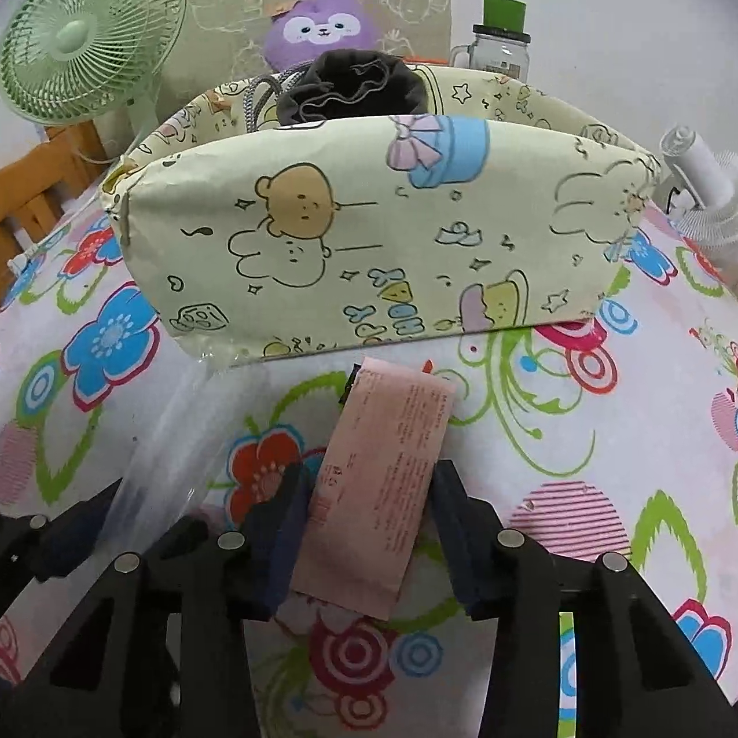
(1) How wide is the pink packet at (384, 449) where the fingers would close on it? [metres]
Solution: I'd say 0.038 metres.
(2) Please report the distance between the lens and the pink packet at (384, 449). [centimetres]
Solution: Maybe 12.4 centimetres.
